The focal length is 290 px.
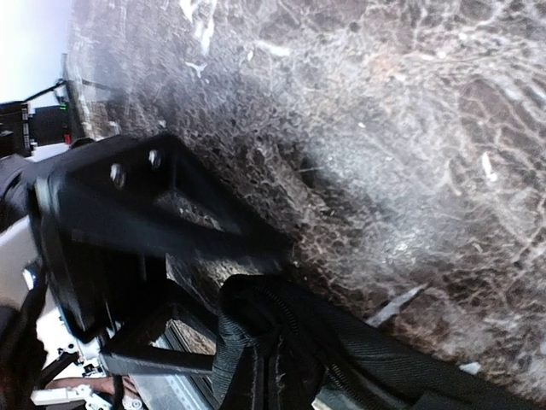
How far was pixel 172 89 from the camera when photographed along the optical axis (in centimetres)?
14.1

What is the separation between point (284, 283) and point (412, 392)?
59mm

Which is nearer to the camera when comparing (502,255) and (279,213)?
(502,255)

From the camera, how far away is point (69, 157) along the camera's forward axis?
9.8cm

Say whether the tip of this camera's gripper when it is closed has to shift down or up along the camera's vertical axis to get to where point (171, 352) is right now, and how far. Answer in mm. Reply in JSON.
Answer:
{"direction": "down", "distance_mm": 18}

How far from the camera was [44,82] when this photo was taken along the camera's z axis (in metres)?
0.466

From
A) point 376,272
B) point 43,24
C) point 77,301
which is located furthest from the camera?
point 43,24

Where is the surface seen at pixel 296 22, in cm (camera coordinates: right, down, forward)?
(1.0, -5.8, 8.0)

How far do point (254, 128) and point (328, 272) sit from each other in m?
0.057

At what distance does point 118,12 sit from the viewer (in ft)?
0.620

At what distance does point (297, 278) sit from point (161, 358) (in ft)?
0.251

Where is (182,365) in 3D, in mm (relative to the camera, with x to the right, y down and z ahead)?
(-38, 73, 117)

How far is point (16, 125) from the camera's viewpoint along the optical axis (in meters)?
0.302

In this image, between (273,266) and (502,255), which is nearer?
(502,255)

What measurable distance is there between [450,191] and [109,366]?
156mm

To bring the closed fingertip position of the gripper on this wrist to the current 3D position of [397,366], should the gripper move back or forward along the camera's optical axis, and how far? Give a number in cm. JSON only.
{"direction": "back", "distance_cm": 1.9}

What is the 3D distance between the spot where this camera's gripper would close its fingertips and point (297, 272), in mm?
32

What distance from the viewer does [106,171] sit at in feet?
0.300

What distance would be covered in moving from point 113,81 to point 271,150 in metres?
0.195

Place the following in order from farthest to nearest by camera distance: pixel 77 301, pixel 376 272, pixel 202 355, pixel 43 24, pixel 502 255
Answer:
1. pixel 43 24
2. pixel 202 355
3. pixel 77 301
4. pixel 376 272
5. pixel 502 255

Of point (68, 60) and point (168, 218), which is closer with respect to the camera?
point (168, 218)

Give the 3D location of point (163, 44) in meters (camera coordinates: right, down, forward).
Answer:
(-0.057, -0.091, 0.141)

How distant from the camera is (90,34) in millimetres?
265

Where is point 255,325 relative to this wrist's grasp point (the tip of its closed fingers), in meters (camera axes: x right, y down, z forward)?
(-0.004, -0.011, 0.001)

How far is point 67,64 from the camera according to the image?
41.2 centimetres

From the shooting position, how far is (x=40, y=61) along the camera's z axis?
1.404 ft

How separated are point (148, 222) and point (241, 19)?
0.267ft
